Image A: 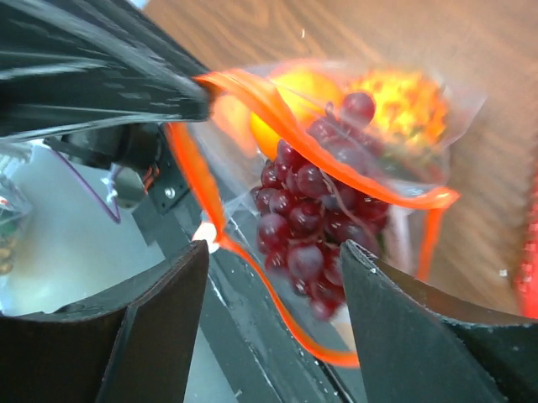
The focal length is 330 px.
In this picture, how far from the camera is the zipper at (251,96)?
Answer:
0.118 meters.
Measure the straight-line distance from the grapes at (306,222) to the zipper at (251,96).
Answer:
0.091 meters.
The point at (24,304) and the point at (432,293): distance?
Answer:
0.742 meters.
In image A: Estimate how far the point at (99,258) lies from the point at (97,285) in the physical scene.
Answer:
0.041 meters.
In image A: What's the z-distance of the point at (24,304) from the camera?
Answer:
0.605 meters.
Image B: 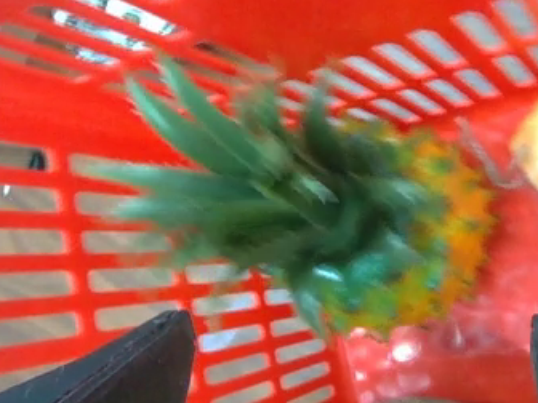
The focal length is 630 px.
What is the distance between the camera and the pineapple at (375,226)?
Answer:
0.236 meters.
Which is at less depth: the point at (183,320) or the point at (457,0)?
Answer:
The point at (183,320).
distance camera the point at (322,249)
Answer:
0.234 meters.
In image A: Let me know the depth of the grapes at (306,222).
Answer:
0.190 meters.
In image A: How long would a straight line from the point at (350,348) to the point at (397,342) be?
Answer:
0.290 meters.
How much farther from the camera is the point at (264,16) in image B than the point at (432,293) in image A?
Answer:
0.125 meters.
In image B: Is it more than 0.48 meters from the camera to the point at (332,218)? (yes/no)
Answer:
No.
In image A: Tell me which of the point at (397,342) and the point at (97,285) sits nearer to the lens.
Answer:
The point at (397,342).
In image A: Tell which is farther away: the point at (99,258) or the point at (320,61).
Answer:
The point at (99,258).
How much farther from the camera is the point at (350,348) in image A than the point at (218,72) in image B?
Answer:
0.095 meters.
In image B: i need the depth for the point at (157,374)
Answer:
0.127 meters.
